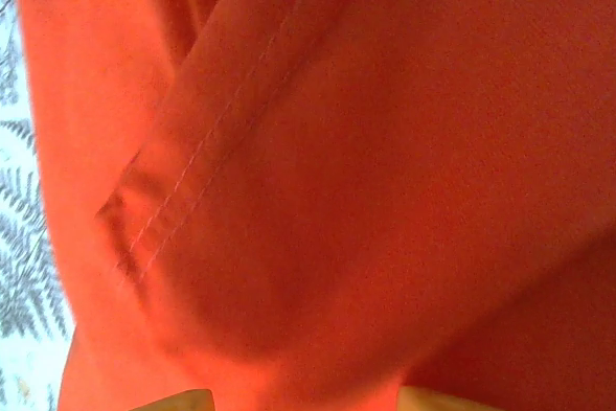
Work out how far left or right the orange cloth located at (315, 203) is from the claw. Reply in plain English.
Measured sideways from the fingers, the position of the orange cloth is 0.2 cm right.

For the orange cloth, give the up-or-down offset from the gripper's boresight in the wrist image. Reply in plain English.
For the arm to point straight at the orange cloth, its up/down shift in the gripper's own frame is 4.1 cm up.

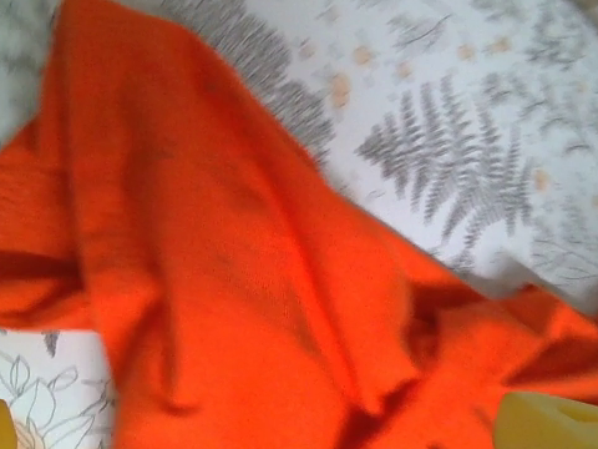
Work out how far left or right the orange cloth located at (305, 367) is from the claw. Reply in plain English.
Measured sideways from the fingers, the position of the orange cloth is 2.2 cm right.

